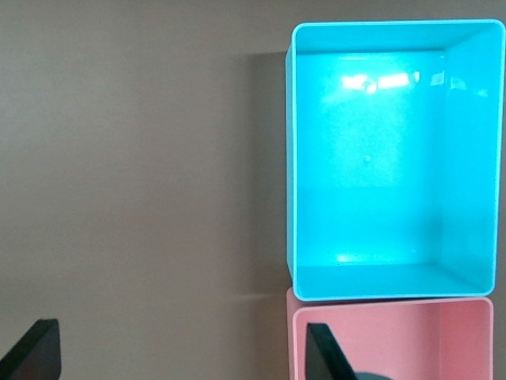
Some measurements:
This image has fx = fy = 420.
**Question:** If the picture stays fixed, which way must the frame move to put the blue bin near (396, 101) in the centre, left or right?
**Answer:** right

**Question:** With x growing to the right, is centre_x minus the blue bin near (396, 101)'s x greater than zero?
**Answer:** no

